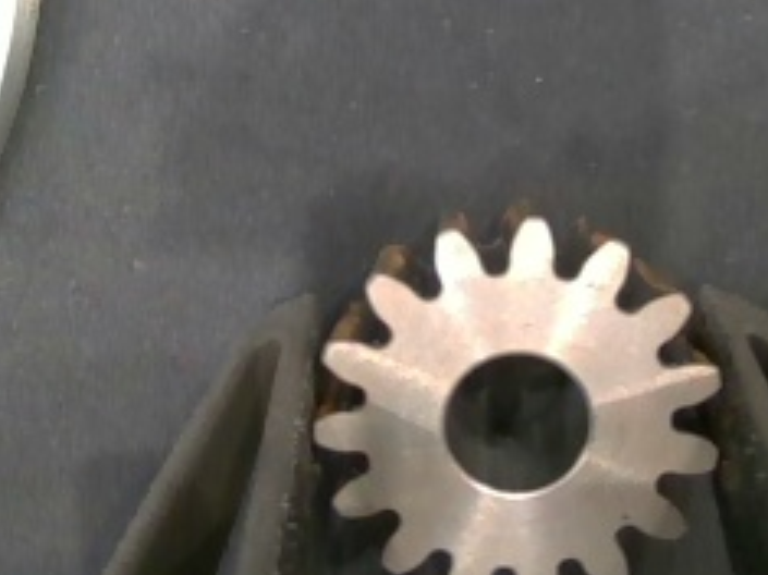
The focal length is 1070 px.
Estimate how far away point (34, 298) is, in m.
0.136
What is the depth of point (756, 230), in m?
0.130
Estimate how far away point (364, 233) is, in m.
0.132
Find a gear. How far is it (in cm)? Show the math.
Pixel: (524, 344)
Endpoints: (506, 567), (535, 215)
Size in the image = √((535 − 506)² + (567 − 215)²) = 353 px
Real size ≈ 3.8 cm
Distance = focal length × real size ÷ size in the image = 1070 × 3.8 ÷ 353 = 11.5 cm
